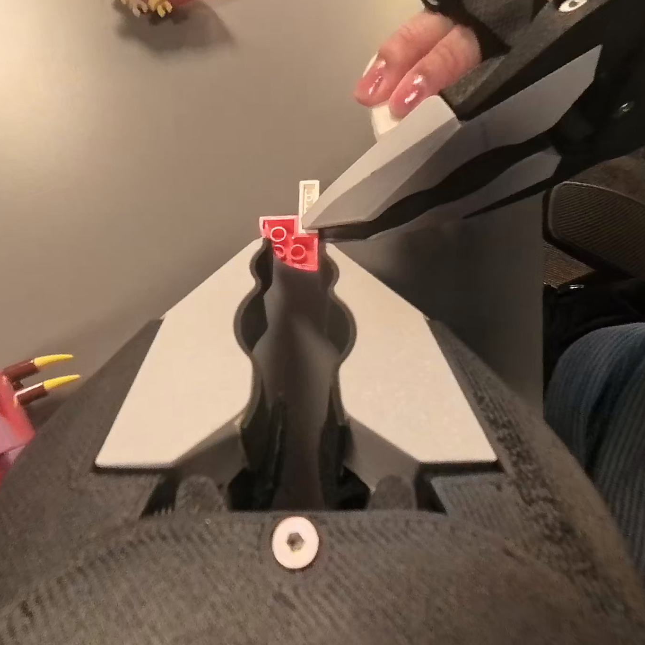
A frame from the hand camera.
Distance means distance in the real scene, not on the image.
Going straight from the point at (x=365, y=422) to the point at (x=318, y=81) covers 190 mm.
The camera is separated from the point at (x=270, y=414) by 158 mm.
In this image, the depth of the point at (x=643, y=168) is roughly 1499 mm.
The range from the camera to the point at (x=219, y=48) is 173 mm.
